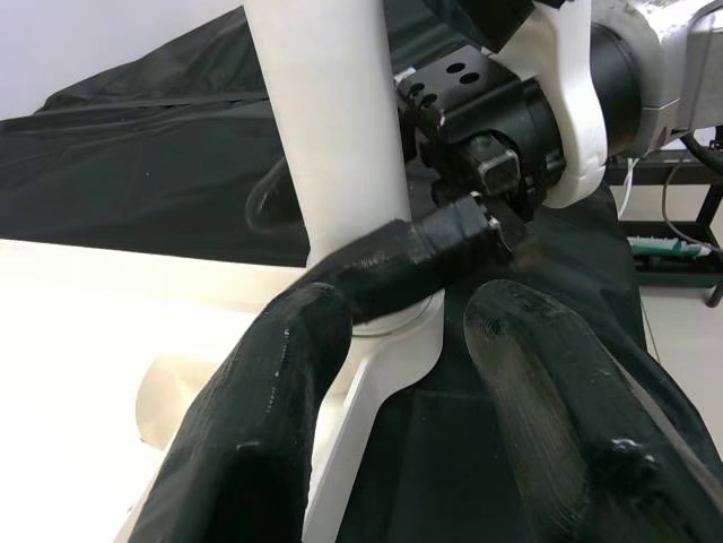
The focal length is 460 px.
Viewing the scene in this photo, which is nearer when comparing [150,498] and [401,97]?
[150,498]

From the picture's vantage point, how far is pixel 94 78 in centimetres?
60.8

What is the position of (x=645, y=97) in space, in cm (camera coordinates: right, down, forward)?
(9.3, -5.7, 15.3)

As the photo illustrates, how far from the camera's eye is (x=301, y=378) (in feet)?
0.221

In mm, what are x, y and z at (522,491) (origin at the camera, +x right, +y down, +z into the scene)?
(26, 37, 76)

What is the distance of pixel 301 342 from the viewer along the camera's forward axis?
73 millimetres

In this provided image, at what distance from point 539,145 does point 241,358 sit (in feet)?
0.385

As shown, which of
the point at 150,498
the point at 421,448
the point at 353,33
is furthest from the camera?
the point at 421,448

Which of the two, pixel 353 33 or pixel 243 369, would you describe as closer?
pixel 243 369

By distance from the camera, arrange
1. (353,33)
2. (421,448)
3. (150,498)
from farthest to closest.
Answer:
(421,448) → (353,33) → (150,498)

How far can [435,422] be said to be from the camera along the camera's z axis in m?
0.198

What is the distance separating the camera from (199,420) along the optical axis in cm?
6.2

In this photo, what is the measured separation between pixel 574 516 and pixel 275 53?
12.7 cm

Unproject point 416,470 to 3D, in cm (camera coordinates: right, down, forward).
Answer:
(2.1, 8.0, 18.5)

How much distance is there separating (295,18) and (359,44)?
0.061 ft

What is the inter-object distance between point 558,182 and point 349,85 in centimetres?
7.9

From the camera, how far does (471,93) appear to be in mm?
144

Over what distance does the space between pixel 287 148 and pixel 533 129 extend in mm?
78

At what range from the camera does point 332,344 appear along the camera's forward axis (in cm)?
8.5

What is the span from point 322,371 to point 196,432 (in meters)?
0.024

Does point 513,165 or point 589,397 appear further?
point 513,165

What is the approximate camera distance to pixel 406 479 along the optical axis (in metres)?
0.183

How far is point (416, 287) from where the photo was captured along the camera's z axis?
0.135m
